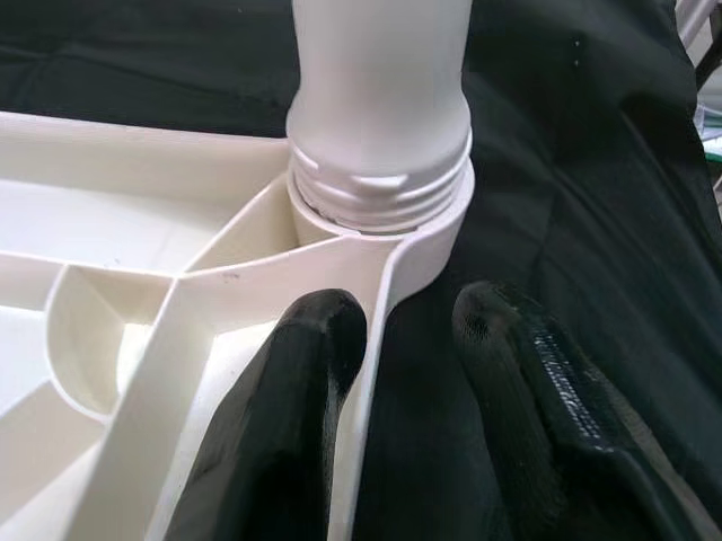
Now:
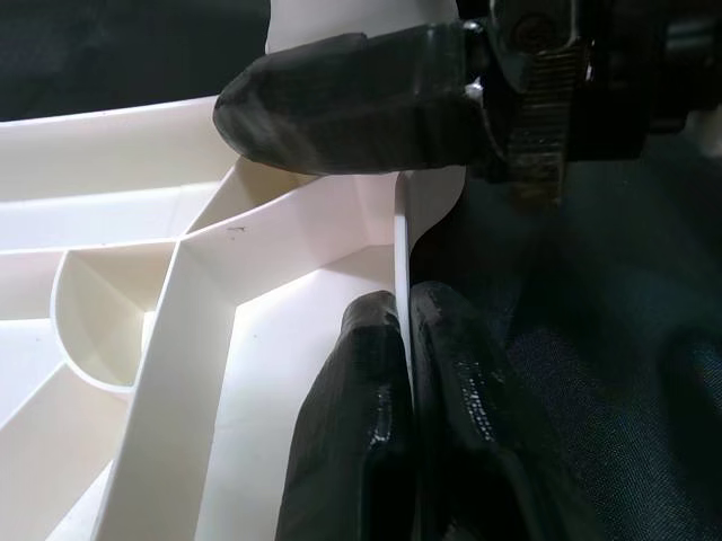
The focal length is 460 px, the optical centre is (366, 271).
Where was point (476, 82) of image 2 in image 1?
moved
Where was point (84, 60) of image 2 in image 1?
[74, 67]
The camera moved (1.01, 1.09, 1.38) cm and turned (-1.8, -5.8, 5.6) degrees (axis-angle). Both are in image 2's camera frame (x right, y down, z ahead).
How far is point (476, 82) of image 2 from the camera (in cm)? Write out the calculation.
In image 1: it moved, so can't triangulate
Depth ≈ 7.0 cm
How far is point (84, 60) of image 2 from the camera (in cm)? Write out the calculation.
In image 1: (74, 67)
Lens distortion: small
Without the rotation = (74, 67) rotated by (1.8, 5.8, -5.6) degrees = (114, 88)
Disparity in x = 114 − 84 = 30 px
Pixels from centre = 114 − 366 = -252 px
Depth = (focal length × move right − pixels from centre × move ahead) ÷ disparity = (460 × 1.01 − (-252) × 1.38) ÷ 30 = (464.6 − (-347.76)) ÷ 30 = 812.36 ÷ 30 = 27.1 cm
